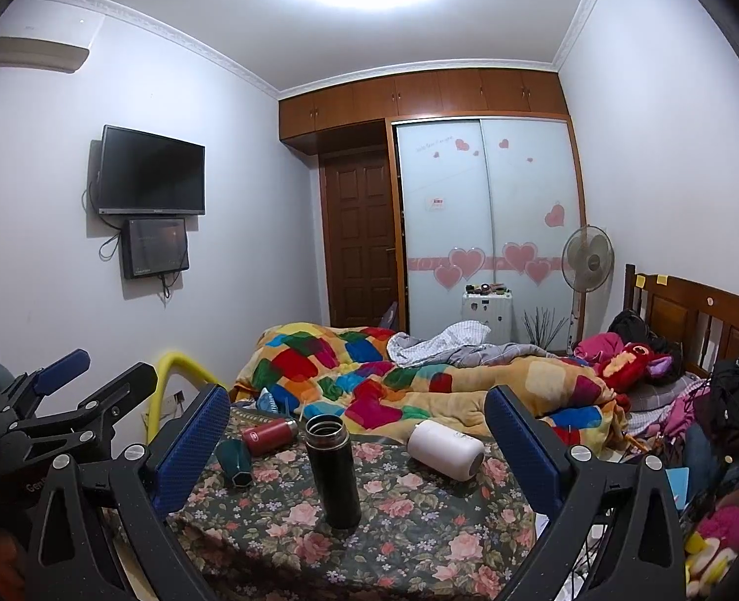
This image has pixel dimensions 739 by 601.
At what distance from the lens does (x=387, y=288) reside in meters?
3.066

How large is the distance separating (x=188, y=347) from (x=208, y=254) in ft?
1.944

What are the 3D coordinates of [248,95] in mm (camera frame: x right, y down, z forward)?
(-965, -1683, 1932)

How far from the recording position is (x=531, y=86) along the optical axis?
179.2cm

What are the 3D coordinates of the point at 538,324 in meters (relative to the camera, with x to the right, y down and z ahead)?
(1.331, 0.186, 2.136)

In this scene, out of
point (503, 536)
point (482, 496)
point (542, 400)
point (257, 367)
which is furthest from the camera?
point (257, 367)

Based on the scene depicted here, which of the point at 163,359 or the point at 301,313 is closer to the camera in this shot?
the point at 163,359

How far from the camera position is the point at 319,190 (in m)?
3.102

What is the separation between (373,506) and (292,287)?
2.476m

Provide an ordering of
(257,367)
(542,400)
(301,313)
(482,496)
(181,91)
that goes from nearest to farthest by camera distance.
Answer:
1. (482,496)
2. (542,400)
3. (257,367)
4. (181,91)
5. (301,313)

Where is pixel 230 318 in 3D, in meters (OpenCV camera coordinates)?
(-0.934, 0.122, 1.909)

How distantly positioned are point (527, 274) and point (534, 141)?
1.081m

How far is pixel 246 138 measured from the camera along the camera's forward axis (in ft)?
6.574

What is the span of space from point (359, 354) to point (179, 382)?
3.479 feet

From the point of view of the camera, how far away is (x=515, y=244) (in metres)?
2.130

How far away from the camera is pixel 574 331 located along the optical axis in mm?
1838

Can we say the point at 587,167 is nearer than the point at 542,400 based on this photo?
No

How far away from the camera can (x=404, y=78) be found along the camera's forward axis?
2.065 m

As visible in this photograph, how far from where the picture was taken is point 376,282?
3092 millimetres

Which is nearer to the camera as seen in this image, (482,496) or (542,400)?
(482,496)

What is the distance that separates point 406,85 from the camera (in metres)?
2.077

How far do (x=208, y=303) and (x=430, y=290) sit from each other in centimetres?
163.3

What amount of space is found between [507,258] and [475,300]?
50.4 cm
